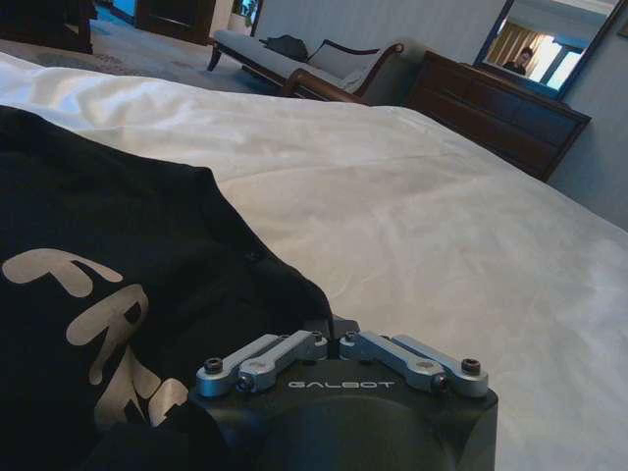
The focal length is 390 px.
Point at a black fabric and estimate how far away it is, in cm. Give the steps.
Location: (288, 46)
Edges: (269, 38), (307, 54)
Size in the image = √((307 - 269)² + (54 - 38)²) = 41 px
Real size ≈ 39.2 cm
Depth = focal length · real size / size in the image = 390 · 39.2 / 41 = 372.9 cm
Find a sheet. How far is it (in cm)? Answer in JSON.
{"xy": [430, 242], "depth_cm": 49.0}
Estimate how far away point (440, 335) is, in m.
0.346
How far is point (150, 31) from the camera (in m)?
4.066
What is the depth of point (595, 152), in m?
2.649
